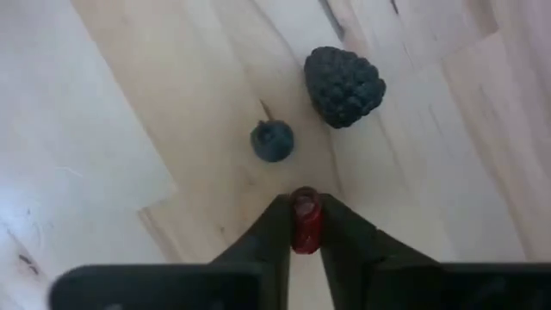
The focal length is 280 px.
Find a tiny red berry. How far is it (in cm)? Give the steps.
Position in the image: (306, 218)
Edges: (306, 187), (307, 254)
Size in the image = sqrt((307 - 306)**2 + (254 - 187)**2) = 67 px
True size ~ 2.3 cm
Depth = focal length * true size / size in the image = 280 * 2.3 / 67 = 9.6 cm
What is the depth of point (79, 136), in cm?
10.0
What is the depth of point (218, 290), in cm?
3.6
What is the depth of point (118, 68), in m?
0.095
